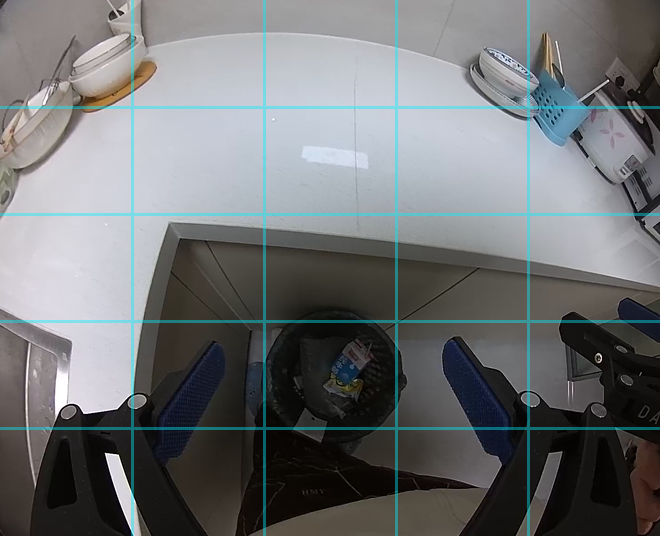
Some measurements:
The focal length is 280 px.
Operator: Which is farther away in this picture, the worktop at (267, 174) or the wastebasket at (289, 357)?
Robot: wastebasket
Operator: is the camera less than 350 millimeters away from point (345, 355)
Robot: No.
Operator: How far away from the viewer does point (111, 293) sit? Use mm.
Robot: 228
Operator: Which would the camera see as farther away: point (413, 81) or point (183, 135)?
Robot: point (413, 81)
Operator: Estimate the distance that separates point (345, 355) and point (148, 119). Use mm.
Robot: 633
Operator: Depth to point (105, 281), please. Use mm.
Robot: 232
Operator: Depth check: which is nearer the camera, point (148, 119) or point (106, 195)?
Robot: point (106, 195)
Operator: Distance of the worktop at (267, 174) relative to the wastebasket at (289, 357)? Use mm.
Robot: 417
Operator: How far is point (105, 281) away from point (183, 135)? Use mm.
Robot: 217
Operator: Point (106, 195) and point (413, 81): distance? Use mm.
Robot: 549
